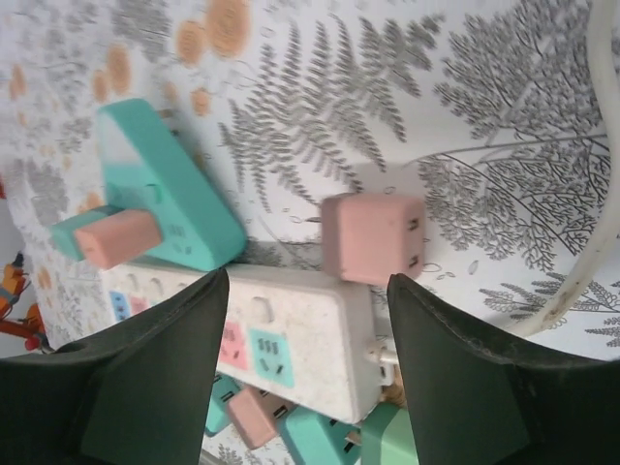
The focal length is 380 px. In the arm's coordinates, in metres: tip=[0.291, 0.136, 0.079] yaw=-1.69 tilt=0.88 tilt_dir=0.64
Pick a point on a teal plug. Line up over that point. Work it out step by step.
Teal plug: pixel (315, 438)
Spot straight below the gripper: (362, 254)
Offset right in the picture ≈ -0.030 m
Offset up in the picture ≈ -0.127 m
Picture right, in the arm's axes = (cos(yaw), sin(yaw)) = (cos(-1.69), sin(-1.69)) = (-0.119, -0.993)
Picture up, in the arm's axes = (-sin(yaw), cos(yaw)) = (0.993, -0.119)
Move = offset right × picture right + offset up × picture up = -0.030 × (-0.119, -0.993) + (-0.127) × (0.993, -0.119) = (-0.123, 0.045) m
Goal = tip + move = (0.291, 0.136) + (-0.123, 0.045) = (0.168, 0.181) m
Distance to move = √((-0.123)² + 0.045²) = 0.131 m
Lined up before the move (within 0.02 m)? 0.131 ≥ 0.02, so no
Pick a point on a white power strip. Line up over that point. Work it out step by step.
White power strip: pixel (297, 336)
Spot straight below the gripper: (362, 254)
Offset right in the picture ≈ -0.038 m
Offset up in the picture ≈ -0.057 m
Picture right, in the arm's axes = (cos(yaw), sin(yaw)) = (cos(-1.69), sin(-1.69)) = (-0.119, -0.993)
Picture up, in the arm's axes = (-sin(yaw), cos(yaw)) = (0.993, -0.119)
Move = offset right × picture right + offset up × picture up = -0.038 × (-0.119, -0.993) + (-0.057) × (0.993, -0.119) = (-0.052, 0.045) m
Goal = tip + move = (0.291, 0.136) + (-0.052, 0.045) = (0.239, 0.181) m
Distance to move = √((-0.052)² + 0.045²) = 0.069 m
Lined up before the move (within 0.02 m)? 0.069 ≥ 0.02, so no
